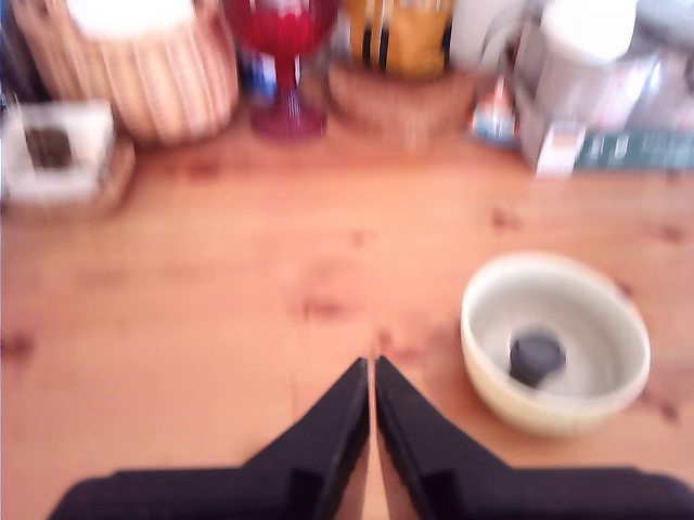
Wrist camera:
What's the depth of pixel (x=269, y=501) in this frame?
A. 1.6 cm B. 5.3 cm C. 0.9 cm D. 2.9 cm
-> B
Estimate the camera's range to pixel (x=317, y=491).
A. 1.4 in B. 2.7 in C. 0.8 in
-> B
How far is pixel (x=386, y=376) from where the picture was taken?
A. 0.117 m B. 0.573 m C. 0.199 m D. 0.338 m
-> A
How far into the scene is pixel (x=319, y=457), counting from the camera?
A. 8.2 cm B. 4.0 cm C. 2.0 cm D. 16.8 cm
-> A
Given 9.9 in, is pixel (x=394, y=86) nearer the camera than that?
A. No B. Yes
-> A
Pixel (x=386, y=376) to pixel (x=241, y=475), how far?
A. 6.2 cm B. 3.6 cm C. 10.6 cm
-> A
